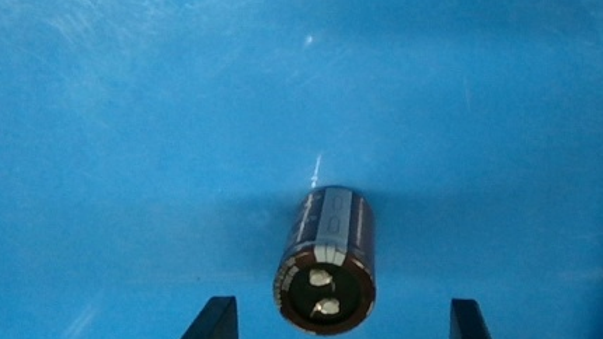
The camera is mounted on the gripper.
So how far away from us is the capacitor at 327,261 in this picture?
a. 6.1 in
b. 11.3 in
a.

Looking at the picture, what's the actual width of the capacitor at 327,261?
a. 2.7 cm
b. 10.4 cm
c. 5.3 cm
a.

